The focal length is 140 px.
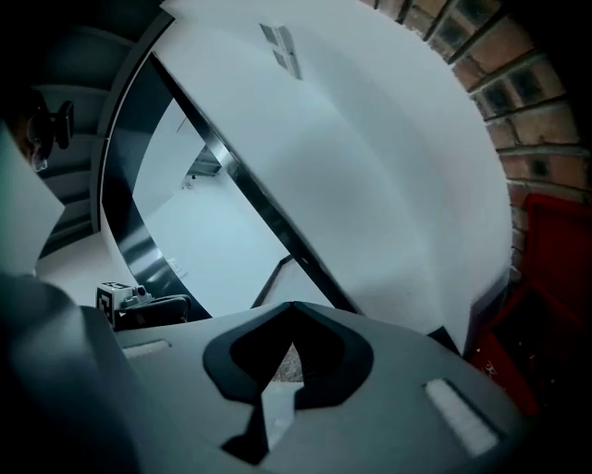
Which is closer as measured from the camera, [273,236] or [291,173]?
[291,173]

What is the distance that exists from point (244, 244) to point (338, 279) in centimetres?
290.1

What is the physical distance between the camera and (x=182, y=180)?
6.895 ft

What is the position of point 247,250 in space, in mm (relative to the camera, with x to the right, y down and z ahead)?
(-1060, 397, 3019)

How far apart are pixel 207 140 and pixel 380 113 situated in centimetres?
50.2

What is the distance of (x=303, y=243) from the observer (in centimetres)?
41.8

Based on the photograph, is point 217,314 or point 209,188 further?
point 209,188

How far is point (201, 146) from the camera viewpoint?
1.914 m

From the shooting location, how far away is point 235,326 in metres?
0.067

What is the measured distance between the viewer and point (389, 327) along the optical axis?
6.0 cm

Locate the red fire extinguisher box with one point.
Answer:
[556, 279]

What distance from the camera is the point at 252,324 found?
0.234 ft

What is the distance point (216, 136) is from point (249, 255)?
2838 mm

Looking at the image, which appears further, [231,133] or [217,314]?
[217,314]

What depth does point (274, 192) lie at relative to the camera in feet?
1.305

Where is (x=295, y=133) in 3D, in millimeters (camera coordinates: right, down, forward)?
(1, -265, 331)

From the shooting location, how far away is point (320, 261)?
43.0 cm

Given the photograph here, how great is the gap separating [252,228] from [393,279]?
357.5cm
